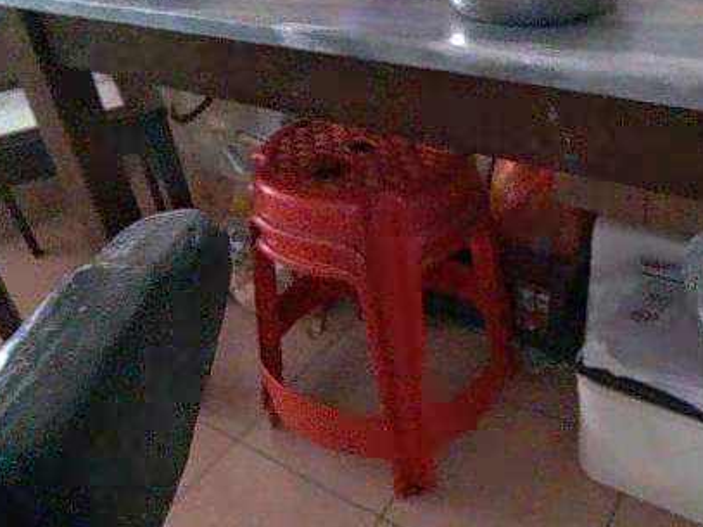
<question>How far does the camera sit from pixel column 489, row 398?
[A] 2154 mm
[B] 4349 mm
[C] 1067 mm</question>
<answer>[C] 1067 mm</answer>
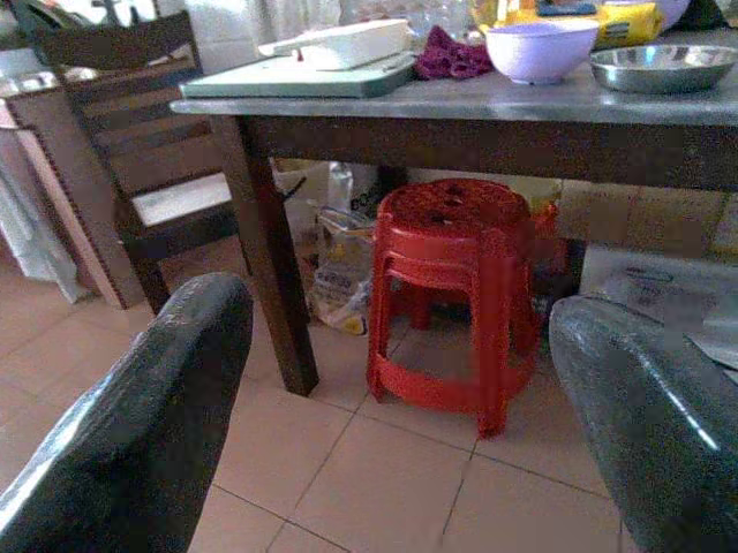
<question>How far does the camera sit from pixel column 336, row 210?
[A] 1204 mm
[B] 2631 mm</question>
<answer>[A] 1204 mm</answer>
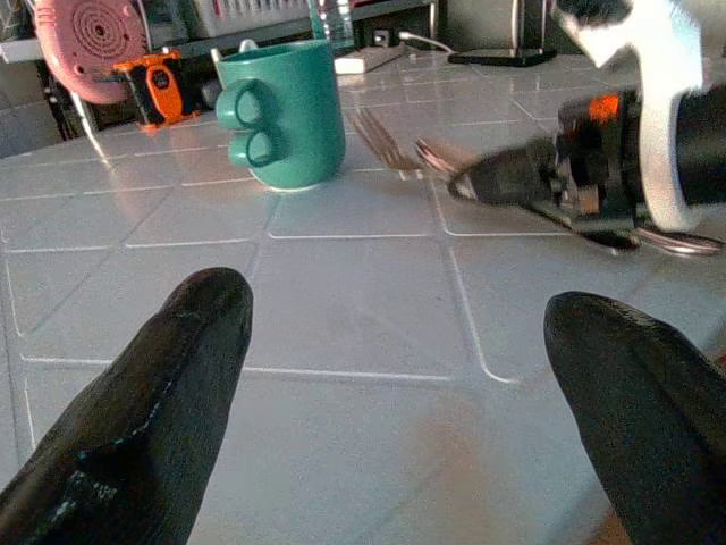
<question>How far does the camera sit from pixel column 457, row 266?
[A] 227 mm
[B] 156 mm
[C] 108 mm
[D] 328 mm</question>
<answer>[A] 227 mm</answer>
